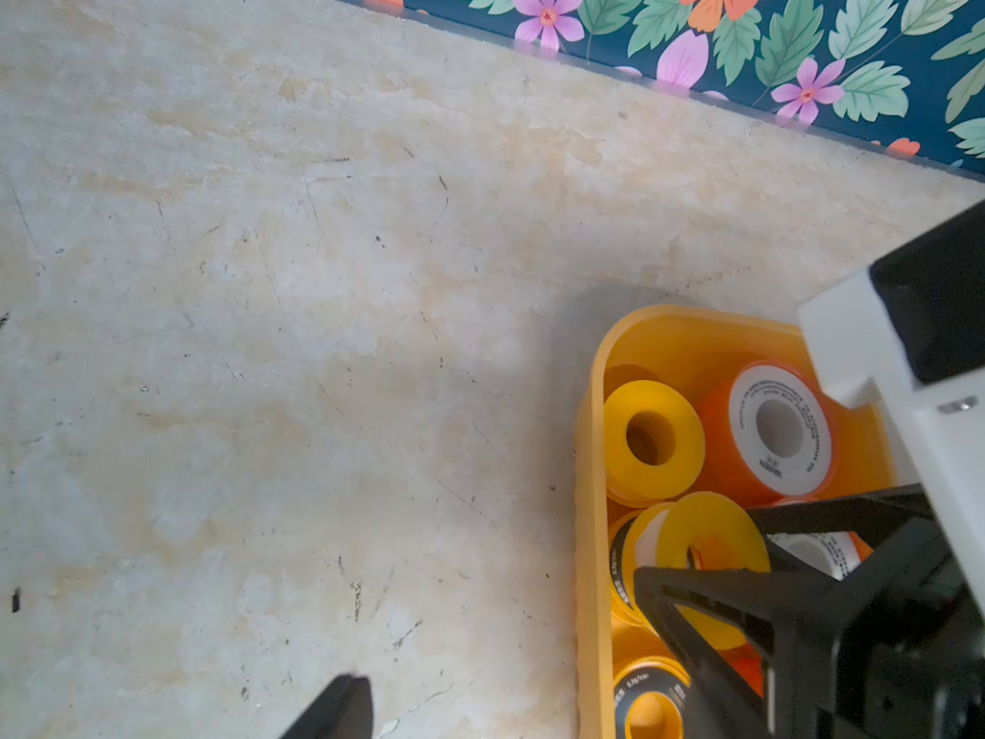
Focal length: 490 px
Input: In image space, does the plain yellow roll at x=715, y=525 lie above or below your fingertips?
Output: The plain yellow roll at x=715, y=525 appears above the fingertips in the camera image.
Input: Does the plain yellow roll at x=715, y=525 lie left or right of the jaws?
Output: To bring the tool in line with the plain yellow roll at x=715, y=525, nudge it right.
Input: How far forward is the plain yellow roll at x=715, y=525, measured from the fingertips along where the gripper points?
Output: The plain yellow roll at x=715, y=525 lies ahead of the gripper tips, along the gripper axis, by 9.7 centimeters.
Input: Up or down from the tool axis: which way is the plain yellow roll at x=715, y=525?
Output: In the gripper frame, the vertical direction toward the plain yellow roll at x=715, y=525 is down.
